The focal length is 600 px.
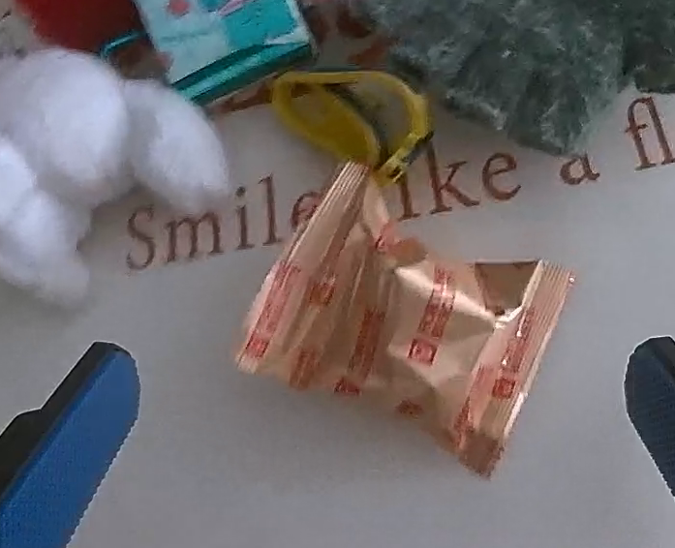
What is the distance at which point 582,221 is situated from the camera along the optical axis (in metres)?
0.18

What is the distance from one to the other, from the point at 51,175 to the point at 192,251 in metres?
0.06

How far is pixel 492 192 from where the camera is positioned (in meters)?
0.19

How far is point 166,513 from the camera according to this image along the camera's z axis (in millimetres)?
196

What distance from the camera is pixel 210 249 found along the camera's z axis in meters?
0.21

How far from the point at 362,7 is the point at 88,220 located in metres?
0.13

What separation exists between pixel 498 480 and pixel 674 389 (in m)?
0.09

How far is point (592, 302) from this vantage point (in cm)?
17.4

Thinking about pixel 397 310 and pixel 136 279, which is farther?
pixel 136 279

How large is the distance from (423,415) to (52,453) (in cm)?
10.5

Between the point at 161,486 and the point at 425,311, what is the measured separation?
11.8 centimetres

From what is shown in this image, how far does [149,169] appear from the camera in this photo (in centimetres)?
18.3

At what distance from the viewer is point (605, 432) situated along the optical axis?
0.17m

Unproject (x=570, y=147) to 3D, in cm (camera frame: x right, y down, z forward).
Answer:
(6.4, -3.4, 15.3)

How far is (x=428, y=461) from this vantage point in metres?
0.18

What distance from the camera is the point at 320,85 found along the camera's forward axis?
0.19m

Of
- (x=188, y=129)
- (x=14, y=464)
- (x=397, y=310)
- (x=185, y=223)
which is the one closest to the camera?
(x=14, y=464)

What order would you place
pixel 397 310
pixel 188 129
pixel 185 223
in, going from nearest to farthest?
pixel 397 310 → pixel 188 129 → pixel 185 223

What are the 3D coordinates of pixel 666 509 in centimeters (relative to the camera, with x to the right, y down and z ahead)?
(9.8, 7.7, 15.5)

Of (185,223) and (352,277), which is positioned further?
(185,223)

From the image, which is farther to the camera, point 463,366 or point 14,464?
point 463,366

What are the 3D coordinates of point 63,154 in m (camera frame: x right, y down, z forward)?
(-0.092, -0.037, 0.182)

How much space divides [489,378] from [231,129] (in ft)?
0.43
